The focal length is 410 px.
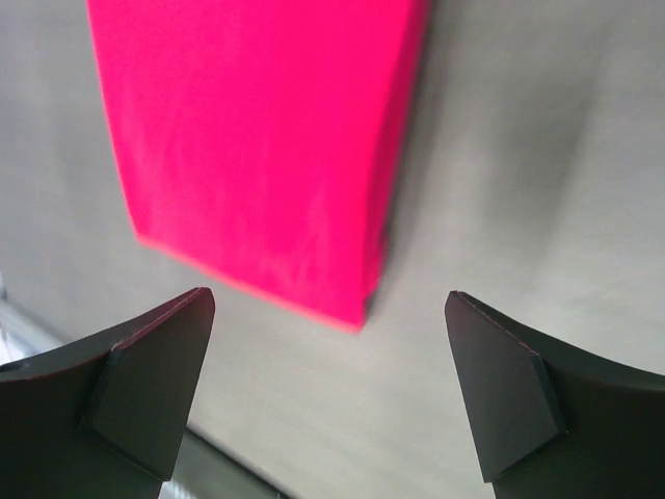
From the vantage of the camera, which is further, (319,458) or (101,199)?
(101,199)

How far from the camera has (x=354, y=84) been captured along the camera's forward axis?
0.195 meters

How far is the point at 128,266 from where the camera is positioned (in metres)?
0.403

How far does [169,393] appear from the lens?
0.111 metres

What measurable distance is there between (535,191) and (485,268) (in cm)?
4.7

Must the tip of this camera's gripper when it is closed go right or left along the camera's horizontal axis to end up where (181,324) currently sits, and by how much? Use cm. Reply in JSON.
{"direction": "left", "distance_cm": 4.2}

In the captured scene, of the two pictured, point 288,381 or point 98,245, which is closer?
point 288,381

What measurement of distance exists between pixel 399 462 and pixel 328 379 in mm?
77

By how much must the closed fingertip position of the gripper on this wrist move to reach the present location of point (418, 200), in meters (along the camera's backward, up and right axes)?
(-0.073, 0.045, 0.049)

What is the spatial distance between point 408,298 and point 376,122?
0.107m

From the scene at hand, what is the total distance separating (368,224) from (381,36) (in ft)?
0.292

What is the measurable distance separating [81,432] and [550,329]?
20.6cm

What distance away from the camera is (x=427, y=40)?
7.61 inches

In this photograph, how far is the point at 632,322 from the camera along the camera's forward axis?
18.6 cm

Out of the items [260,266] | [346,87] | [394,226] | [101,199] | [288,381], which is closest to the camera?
[346,87]

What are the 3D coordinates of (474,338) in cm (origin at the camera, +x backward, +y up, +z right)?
(-12.0, -2.6, 4.1)

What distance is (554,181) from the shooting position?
184mm

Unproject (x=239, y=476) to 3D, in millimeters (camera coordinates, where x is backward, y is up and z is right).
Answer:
(-421, -237, -99)

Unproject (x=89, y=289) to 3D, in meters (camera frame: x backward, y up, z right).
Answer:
(-0.464, -0.047, -0.281)

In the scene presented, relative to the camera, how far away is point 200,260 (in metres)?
0.300

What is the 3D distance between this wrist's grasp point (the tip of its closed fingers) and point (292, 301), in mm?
116

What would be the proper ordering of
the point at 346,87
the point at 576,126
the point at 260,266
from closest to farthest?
the point at 576,126, the point at 346,87, the point at 260,266

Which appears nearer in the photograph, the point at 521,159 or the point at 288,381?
the point at 521,159

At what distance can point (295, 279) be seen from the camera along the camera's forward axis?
0.826 feet

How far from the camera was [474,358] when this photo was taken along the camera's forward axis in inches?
4.72

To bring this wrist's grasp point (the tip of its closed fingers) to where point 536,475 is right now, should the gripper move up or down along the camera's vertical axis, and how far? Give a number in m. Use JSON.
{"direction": "down", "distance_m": 0.029}

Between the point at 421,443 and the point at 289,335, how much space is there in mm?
121
